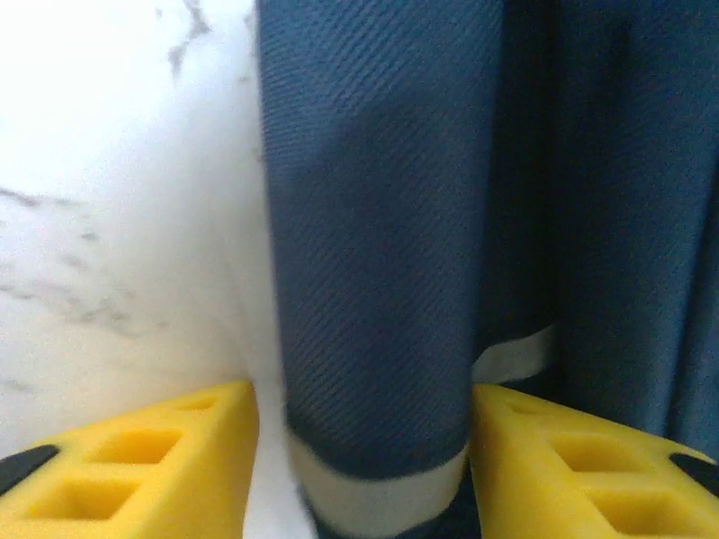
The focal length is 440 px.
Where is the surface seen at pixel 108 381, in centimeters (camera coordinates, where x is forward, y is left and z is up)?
(7.9, 4.5, -2.1)

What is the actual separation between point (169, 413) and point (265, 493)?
39 mm

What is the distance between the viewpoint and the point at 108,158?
0.238 ft

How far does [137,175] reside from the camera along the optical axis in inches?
2.96

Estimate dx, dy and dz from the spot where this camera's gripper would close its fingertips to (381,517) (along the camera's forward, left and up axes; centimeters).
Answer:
(-2.2, -0.3, -1.2)

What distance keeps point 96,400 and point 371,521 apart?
0.053m

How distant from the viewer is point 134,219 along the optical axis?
0.076 meters

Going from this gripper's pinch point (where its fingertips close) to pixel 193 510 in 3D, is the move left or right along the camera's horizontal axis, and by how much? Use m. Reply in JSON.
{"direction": "left", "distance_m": 0.024}

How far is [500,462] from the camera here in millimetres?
74

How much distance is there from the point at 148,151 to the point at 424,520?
80mm

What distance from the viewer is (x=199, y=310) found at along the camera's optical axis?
0.085 meters

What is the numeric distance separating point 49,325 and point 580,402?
10.4 centimetres

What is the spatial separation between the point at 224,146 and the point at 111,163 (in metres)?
0.019

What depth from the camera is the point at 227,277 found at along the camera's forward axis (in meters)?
0.087

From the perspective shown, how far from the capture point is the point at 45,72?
6.6 centimetres

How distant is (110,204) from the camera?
0.242 feet

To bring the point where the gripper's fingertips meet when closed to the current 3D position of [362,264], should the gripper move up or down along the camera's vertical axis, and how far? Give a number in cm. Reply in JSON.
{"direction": "up", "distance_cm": 3.0}

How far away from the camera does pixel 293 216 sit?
0.064 m

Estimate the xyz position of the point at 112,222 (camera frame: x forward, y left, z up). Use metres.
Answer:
(0.075, 0.042, 0.008)

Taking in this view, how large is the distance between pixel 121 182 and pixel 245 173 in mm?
22

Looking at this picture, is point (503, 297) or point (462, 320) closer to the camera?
point (462, 320)

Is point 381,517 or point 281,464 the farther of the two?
point 281,464

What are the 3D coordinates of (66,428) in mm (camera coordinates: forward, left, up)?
(76, 51, -28)

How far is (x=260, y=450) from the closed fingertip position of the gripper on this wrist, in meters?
0.026
